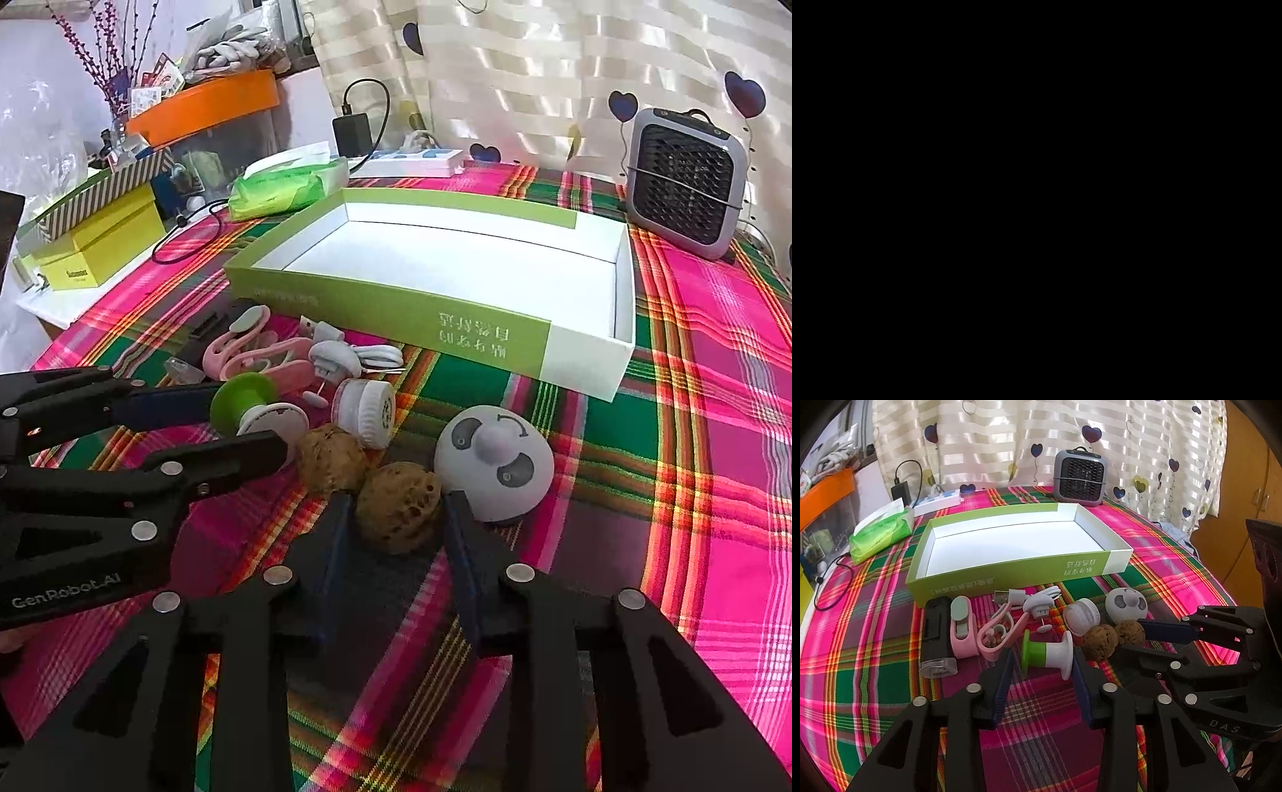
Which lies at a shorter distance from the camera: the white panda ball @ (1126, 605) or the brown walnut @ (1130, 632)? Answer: the brown walnut
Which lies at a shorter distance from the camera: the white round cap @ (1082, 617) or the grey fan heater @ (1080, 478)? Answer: the white round cap
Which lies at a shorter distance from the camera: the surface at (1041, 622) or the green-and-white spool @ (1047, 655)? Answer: the green-and-white spool @ (1047, 655)
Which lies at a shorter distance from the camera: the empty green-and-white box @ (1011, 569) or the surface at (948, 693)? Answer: the surface at (948, 693)
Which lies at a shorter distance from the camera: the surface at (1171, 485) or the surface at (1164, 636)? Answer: the surface at (1164, 636)
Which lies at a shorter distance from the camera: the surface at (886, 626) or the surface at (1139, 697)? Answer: the surface at (1139, 697)
